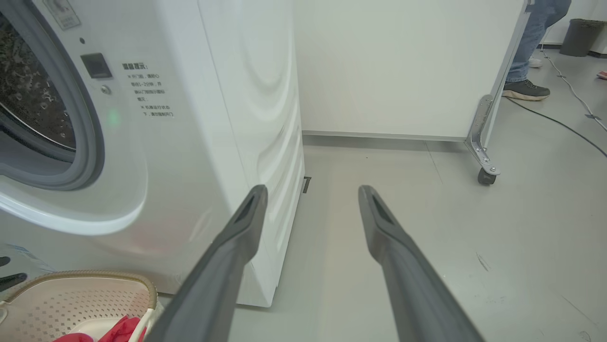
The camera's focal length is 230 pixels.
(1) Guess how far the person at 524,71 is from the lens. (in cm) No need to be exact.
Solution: approximately 132 centimeters
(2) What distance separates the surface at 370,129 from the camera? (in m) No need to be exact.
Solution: approximately 0.84 meters
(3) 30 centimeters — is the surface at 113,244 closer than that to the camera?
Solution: no
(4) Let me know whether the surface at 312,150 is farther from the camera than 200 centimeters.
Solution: no
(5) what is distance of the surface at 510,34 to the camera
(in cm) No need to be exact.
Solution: approximately 60 centimeters
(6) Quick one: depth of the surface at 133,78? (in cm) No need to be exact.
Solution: approximately 19 centimeters
